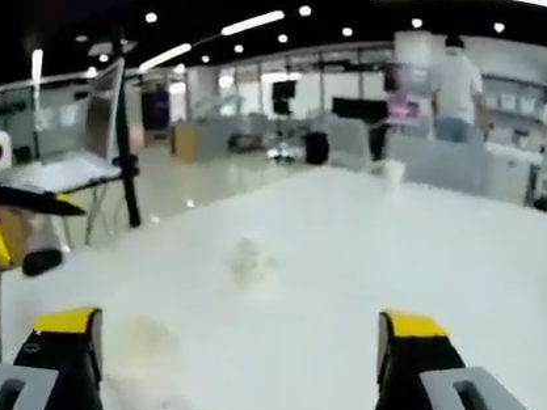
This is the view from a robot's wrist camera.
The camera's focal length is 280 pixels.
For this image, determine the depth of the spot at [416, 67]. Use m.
2.39
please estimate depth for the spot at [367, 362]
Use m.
0.27
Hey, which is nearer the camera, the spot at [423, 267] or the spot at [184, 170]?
spot at [423, 267]
